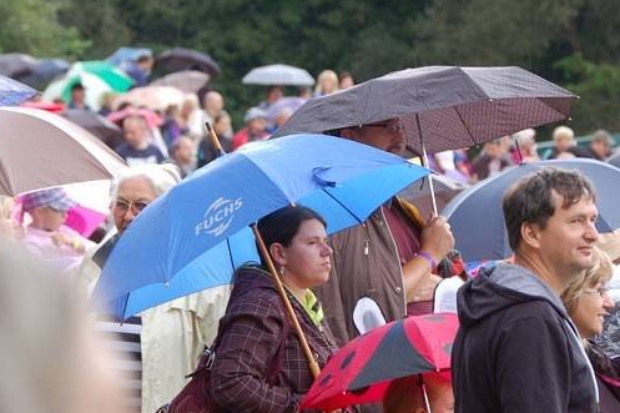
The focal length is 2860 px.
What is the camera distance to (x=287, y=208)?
34.7 feet

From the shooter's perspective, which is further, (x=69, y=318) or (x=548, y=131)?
(x=548, y=131)

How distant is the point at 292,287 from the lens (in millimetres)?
10240

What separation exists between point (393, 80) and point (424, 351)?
9.05 ft

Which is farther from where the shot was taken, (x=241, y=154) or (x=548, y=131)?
(x=548, y=131)

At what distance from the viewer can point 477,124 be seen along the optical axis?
13.7m

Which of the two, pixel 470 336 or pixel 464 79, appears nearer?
pixel 470 336

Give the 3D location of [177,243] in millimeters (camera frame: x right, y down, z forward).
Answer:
(-447, 126, 9665)

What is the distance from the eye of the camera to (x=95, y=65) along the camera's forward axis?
131 feet

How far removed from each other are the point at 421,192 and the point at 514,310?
7104 mm

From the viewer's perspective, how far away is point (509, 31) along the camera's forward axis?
77.8 meters

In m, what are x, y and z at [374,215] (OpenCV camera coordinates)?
(0.26, 0.04, 11.53)

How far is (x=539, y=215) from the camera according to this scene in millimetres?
8598

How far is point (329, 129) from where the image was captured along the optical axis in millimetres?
11575

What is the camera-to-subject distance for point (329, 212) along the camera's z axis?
11.4m

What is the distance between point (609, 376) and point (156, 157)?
14.8 metres

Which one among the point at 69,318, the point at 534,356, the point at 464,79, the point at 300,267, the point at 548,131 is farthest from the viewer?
the point at 548,131

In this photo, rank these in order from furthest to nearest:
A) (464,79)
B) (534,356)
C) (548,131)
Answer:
(548,131), (464,79), (534,356)

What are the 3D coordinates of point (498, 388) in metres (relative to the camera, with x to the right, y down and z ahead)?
(0.52, 0.50, 7.84)

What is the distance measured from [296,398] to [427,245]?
201 centimetres

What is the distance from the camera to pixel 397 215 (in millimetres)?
12026

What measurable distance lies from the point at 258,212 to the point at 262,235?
81 cm

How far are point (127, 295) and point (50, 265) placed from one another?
31.0 feet
